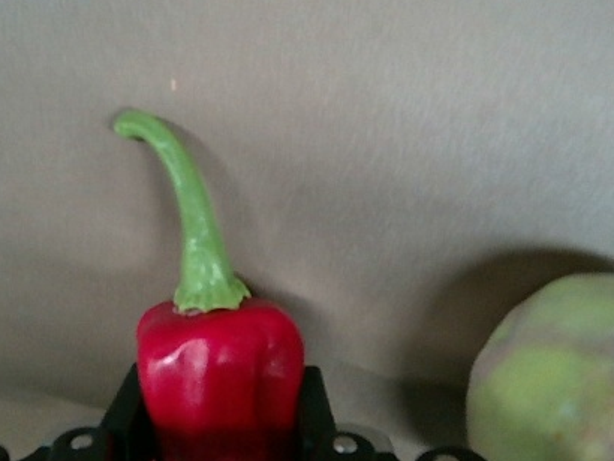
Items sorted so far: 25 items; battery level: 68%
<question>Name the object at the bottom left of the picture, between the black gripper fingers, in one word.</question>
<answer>Pepper</answer>
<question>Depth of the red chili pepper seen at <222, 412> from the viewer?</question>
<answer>13.0cm</answer>
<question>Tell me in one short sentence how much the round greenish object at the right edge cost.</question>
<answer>I can't tell its price from the photo.</answer>
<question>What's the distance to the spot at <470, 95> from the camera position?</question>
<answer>14.7cm</answer>
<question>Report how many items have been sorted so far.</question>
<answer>25 items</answer>
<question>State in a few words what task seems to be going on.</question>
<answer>Picking up a vegetable</answer>
